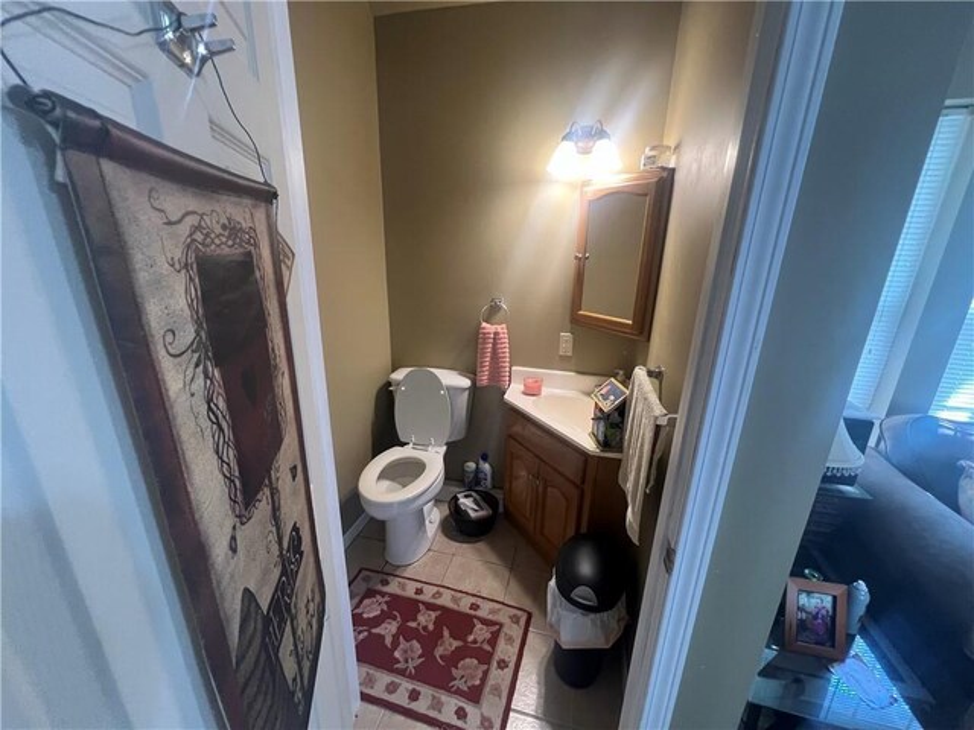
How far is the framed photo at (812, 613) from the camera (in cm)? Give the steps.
Edges: (816, 580), (816, 656)
Actual size ≈ 19.4 cm
Size in the image = 656 - 580 = 76 px
Focal length ≈ 380 px
Distance from the camera = focal length × actual size / size in the image = 380 × 19.4 / 76 = 97.0 cm
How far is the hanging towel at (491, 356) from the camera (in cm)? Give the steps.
Edges: (497, 323), (493, 387)
Actual size ≈ 34.0 cm
Size in the image = √((497 - 493)² + (387 - 323)²) = 64 px
Distance from the camera = focal length × actual size / size in the image = 380 × 34.0 / 64 = 201.9 cm
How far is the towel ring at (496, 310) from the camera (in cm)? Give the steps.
Edges: (481, 311), (509, 311)
Actual size ≈ 15.2 cm
Size in the image = 509 - 481 = 28 px
Distance from the camera = focal length × actual size / size in the image = 380 × 15.2 / 28 = 206.3 cm
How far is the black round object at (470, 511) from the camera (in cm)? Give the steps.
Edges: (448, 512), (499, 512)
Actual size ≈ 27.7 cm
Size in the image = 499 - 448 = 51 px
Distance from the camera = focal length × actual size / size in the image = 380 × 27.7 / 51 = 206.4 cm
